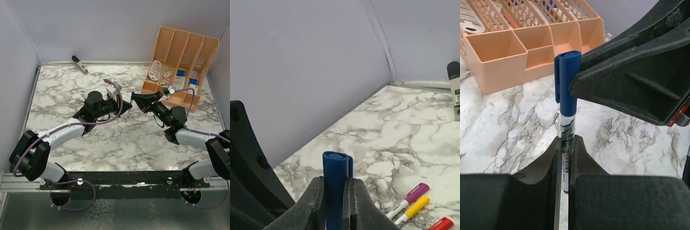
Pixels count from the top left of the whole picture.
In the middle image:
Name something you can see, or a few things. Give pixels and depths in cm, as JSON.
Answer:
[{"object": "purple pen", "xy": [417, 191], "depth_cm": 46.6}, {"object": "blue cap", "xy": [336, 166], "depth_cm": 13.9}]

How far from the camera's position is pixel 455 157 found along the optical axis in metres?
0.511

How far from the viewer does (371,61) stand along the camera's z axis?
2.875 ft

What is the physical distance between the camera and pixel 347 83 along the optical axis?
2.792ft

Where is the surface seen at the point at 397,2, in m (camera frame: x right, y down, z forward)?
(0.118, -0.251, 0.742)

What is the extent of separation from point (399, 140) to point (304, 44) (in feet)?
1.079

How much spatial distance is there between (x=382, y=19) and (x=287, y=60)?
0.850 ft

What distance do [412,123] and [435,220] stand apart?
0.269 meters

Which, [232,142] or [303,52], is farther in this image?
[303,52]

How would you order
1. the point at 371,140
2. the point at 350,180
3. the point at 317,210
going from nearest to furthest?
the point at 317,210, the point at 350,180, the point at 371,140

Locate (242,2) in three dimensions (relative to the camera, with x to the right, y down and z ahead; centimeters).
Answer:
(-21.1, -23.2, 69.1)

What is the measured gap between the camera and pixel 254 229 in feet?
0.531

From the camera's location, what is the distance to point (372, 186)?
1.764ft

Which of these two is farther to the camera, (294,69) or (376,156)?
(294,69)

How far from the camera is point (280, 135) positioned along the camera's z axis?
0.777 m

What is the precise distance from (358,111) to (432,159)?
317mm

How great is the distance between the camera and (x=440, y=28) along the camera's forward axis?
2.243 ft

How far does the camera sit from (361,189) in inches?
4.89
